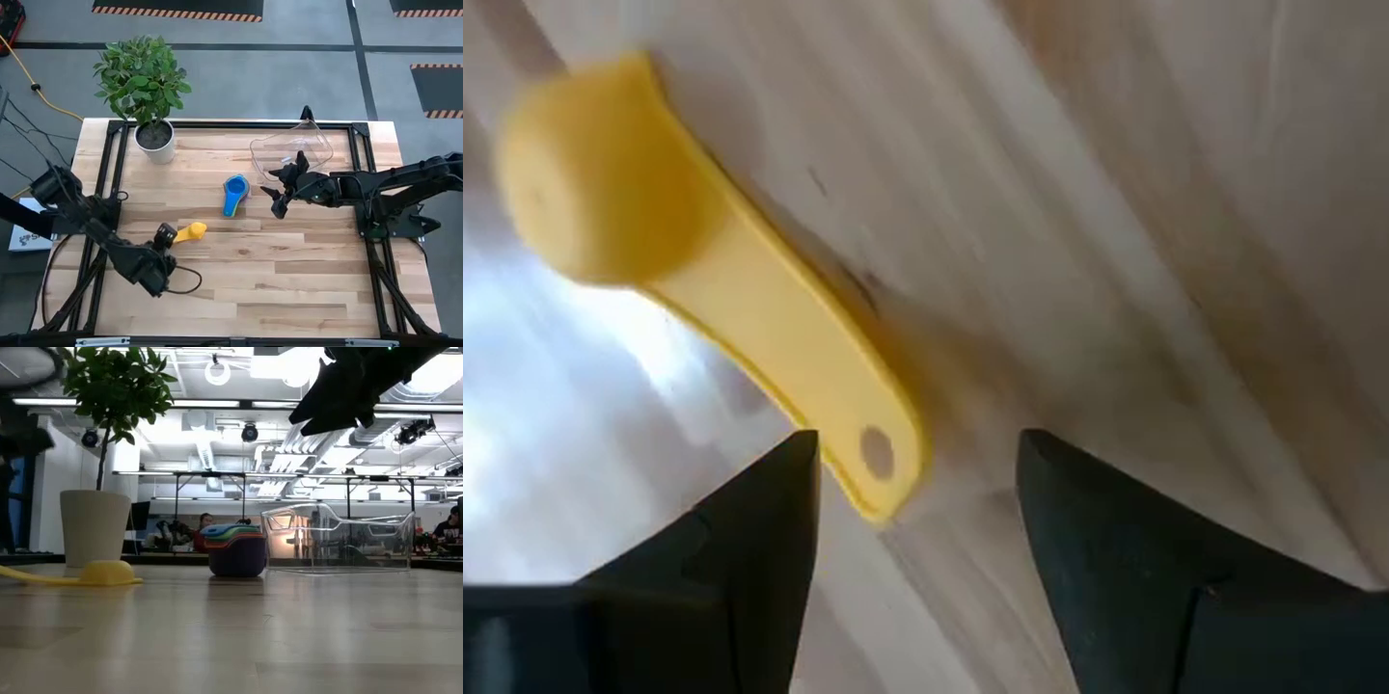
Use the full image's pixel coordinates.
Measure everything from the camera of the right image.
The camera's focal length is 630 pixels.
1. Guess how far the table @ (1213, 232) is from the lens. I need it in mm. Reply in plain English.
The table @ (1213, 232) appears at a camera distance of 93 mm.
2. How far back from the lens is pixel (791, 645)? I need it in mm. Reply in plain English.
Pixel (791, 645) is at a depth of 81 mm.
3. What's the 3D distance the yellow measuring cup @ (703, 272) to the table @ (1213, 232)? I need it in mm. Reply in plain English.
The actual distance between the yellow measuring cup @ (703, 272) and the table @ (1213, 232) is close to 106 mm.
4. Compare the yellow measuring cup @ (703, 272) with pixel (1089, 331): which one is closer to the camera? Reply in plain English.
When the yellow measuring cup @ (703, 272) and pixel (1089, 331) are compared by distance to the camera, the closer is pixel (1089, 331).
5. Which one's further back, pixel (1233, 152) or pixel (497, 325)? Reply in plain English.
Of pixel (1233, 152) and pixel (497, 325), the more remote from the camera is pixel (497, 325).
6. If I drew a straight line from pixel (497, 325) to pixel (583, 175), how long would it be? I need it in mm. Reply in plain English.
Between pixel (497, 325) and pixel (583, 175), the distance is 118 mm.
